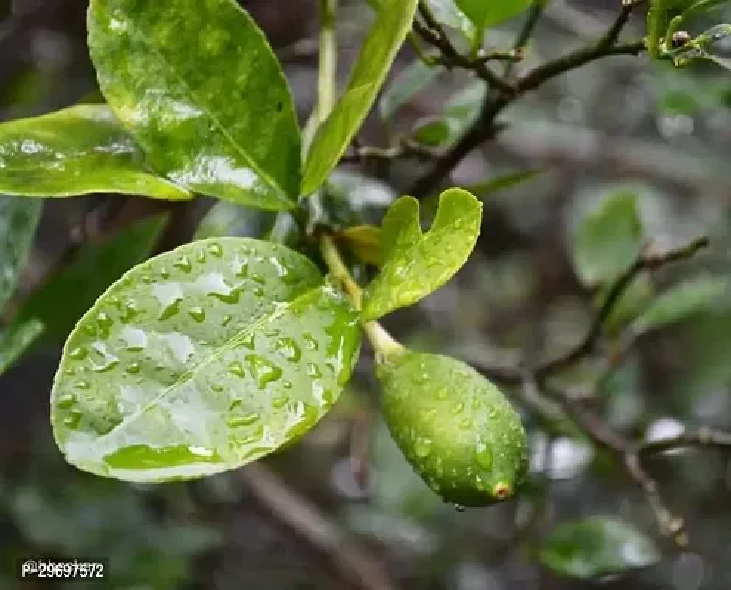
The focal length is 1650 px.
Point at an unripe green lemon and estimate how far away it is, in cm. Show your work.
Location: (454, 428)
Edges: (392, 356), (511, 493)
Span in the image = sqrt((511 - 392)^2 + (493 - 356)^2) = 181 px
True span: about 3.3 cm
Distance from the camera = focal length * true span / span in the image = 1650 * 3.3 / 181 = 30.1 cm
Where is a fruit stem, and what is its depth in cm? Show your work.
Location: (356, 297)
Edges: (321, 236), (392, 356)
Span in the image = sqrt((392 - 321)^2 + (356 - 236)^2) = 139 px
True span: about 2.8 cm
Distance from the camera = focal length * true span / span in the image = 1650 * 2.8 / 139 = 33.2 cm
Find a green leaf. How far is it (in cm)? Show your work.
Location: (203, 362)
Edges: (55, 429), (347, 300)
Span in the image = sqrt((347 - 55)^2 + (429 - 300)^2) = 319 px
True span: about 5.7 cm
Distance from the camera = focal length * true span / span in the image = 1650 * 5.7 / 319 = 29.5 cm
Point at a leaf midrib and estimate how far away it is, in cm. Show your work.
Location: (214, 357)
Edges: (96, 440), (321, 283)
Span in the image = sqrt((321 - 96)^2 + (440 - 283)^2) = 274 px
True span: about 5.1 cm
Distance from the camera = focal length * true span / span in the image = 1650 * 5.1 / 274 = 30.7 cm
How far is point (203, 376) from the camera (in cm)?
29.1
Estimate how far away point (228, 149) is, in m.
0.330
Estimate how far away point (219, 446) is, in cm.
28.4
